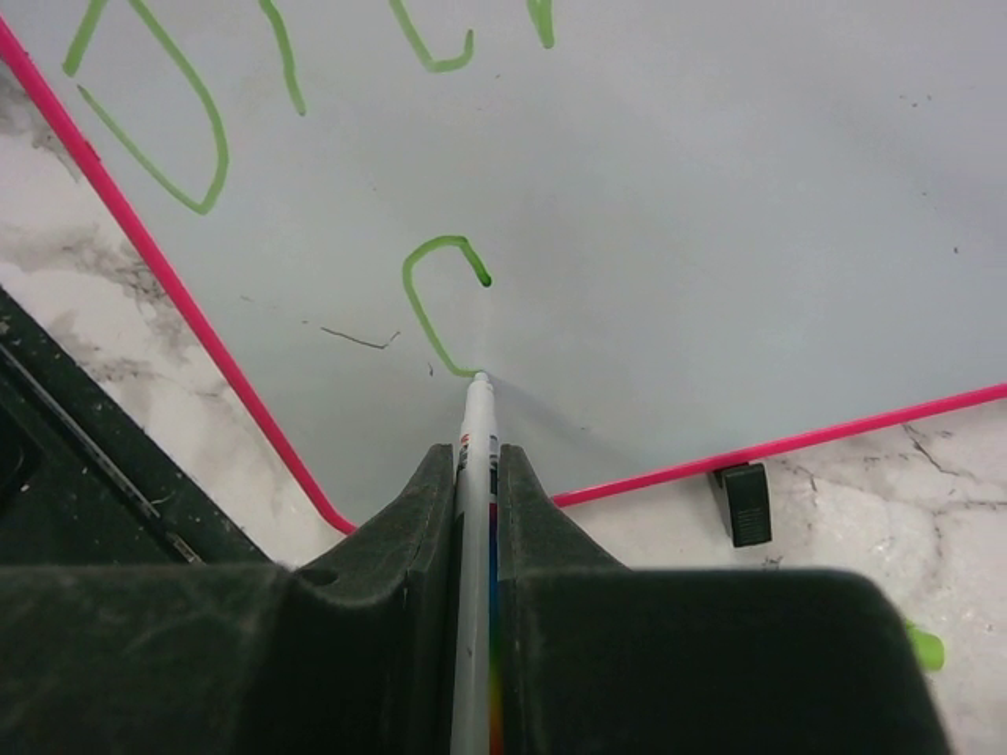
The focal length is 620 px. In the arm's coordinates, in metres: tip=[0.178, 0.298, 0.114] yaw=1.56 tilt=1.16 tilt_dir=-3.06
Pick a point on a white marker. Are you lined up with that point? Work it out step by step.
White marker: at (480, 447)
Spot straight below the gripper: (482, 462)
Error right in the image ≈ 0.001 m
Error up in the image ≈ 0.003 m
Image right, in the arm's axes = (cos(yaw), sin(yaw)) = (cos(1.56), sin(1.56)) = (0.011, 1.000)
Image up, in the arm's axes = (-sin(yaw), cos(yaw)) = (-1.000, 0.011)
Move = error right * image right + error up * image up = 0.001 * (0.011, 1.000) + 0.003 * (-1.000, 0.011) = (-0.003, 0.001) m
New position = tip + move = (0.178, 0.298) + (-0.003, 0.001) = (0.175, 0.299) m
Length of the move = sqrt((-0.003)^2 + 0.001^2) = 0.003 m
Lined up (within 0.02 m)? 0.003 < 0.02, so yes
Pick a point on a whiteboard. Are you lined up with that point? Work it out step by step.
Whiteboard: at (708, 227)
Spot straight below the gripper: (482, 462)
Error right in the image ≈ 0.059 m
Error up in the image ≈ 0.062 m
Image right, in the arm's axes = (cos(yaw), sin(yaw)) = (cos(1.56), sin(1.56)) = (0.011, 1.000)
Image up, in the arm's axes = (-sin(yaw), cos(yaw)) = (-1.000, 0.011)
Move = error right * image right + error up * image up = 0.059 * (0.011, 1.000) + 0.062 * (-1.000, 0.011) = (-0.061, 0.060) m
New position = tip + move = (0.178, 0.298) + (-0.061, 0.060) = (0.117, 0.358) m
Length of the move = sqrt((-0.061)^2 + 0.060^2) = 0.086 m
Lined up (within 0.02 m)? 0.086 >= 0.02, so no
